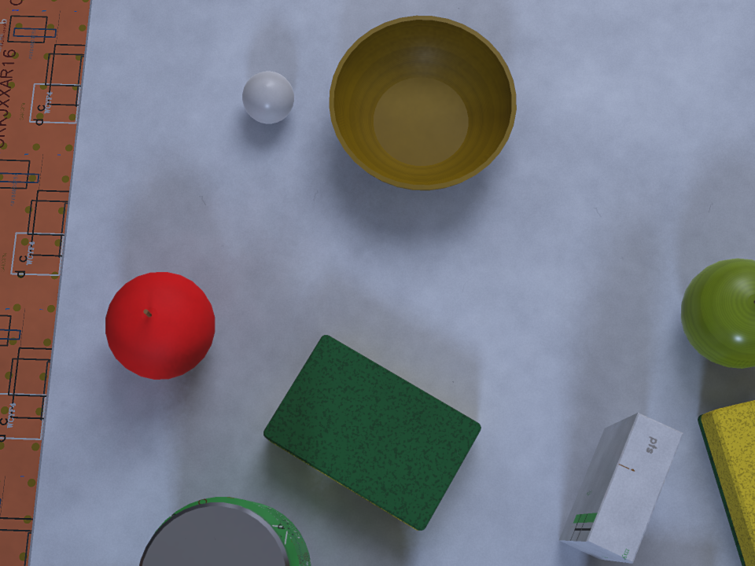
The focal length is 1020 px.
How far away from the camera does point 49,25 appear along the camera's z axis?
1.362 meters

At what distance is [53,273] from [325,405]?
781 mm

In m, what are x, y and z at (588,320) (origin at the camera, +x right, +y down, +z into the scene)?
(0.133, 0.024, 0.642)

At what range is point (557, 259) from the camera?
0.652 m

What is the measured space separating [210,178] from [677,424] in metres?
0.335

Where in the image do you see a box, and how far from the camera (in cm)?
[621, 488], 53.3 cm

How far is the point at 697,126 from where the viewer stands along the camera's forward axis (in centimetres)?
67.3

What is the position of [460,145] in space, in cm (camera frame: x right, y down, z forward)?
(5.4, -9.0, 66.6)

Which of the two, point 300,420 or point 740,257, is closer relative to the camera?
point 300,420

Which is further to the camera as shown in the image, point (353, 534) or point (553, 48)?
point (553, 48)

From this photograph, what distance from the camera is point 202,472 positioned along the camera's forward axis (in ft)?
2.038

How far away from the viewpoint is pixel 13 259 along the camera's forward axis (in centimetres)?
128.5

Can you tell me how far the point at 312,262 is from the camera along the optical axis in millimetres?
652

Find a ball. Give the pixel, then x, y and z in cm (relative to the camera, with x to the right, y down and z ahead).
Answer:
(268, 97), at (-6.9, -11.8, 64.5)

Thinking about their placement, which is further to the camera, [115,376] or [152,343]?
[115,376]

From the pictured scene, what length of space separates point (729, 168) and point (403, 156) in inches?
8.40

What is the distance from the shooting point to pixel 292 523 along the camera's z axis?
598mm

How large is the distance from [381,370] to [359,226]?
0.341 ft

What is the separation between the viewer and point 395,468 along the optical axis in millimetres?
593
